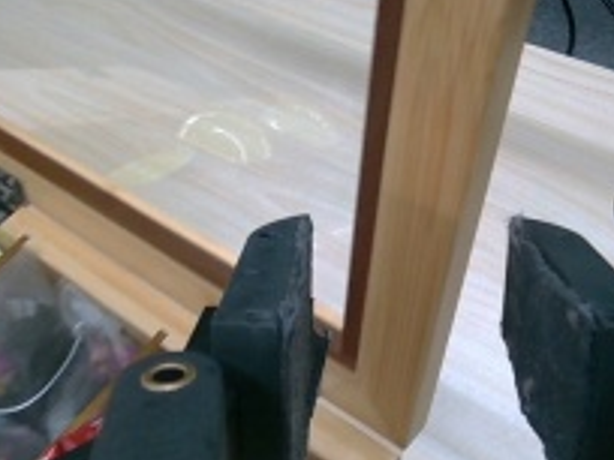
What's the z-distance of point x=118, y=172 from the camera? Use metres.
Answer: 0.355 m
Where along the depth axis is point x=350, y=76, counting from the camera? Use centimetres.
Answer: 37.9 cm
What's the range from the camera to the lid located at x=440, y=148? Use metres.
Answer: 0.116 m
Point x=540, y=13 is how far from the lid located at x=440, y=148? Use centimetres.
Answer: 144.3 cm
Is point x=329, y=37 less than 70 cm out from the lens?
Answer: yes
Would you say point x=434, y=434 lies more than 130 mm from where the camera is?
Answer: yes
